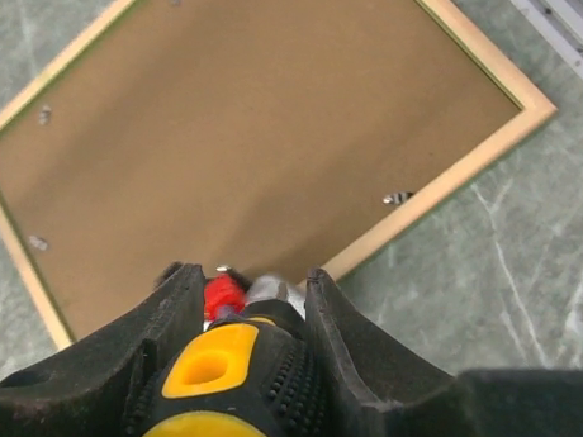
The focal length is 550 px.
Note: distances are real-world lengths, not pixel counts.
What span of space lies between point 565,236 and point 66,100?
456mm

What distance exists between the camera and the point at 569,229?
39.0 cm

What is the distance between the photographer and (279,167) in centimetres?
45.0

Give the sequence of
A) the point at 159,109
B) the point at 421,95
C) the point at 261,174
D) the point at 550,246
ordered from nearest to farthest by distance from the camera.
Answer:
the point at 550,246 < the point at 421,95 < the point at 261,174 < the point at 159,109

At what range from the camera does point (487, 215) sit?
407 millimetres

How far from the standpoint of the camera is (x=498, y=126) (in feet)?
1.32

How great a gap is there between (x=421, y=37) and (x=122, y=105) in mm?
274

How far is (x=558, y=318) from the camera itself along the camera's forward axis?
385 millimetres

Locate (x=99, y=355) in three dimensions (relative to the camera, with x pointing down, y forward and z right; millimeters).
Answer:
(21, 86, -30)

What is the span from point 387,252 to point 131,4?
33.6cm

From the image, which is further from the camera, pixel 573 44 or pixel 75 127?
pixel 75 127

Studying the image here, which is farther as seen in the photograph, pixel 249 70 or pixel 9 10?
pixel 9 10

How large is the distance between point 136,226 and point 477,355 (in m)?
0.30

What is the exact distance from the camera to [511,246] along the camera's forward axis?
39.9 centimetres

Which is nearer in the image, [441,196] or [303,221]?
[441,196]

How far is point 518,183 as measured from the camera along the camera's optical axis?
403 millimetres

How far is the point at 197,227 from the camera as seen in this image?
0.47 metres

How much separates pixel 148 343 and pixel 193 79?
42.5 centimetres

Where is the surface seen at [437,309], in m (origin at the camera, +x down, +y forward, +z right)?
(0.067, 0.409, 0.107)

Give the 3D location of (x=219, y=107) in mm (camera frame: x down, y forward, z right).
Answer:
(-97, 473, -62)

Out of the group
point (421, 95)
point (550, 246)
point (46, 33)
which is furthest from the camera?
point (46, 33)

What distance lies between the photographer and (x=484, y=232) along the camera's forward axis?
15.98 inches

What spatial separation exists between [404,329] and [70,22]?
1.443ft
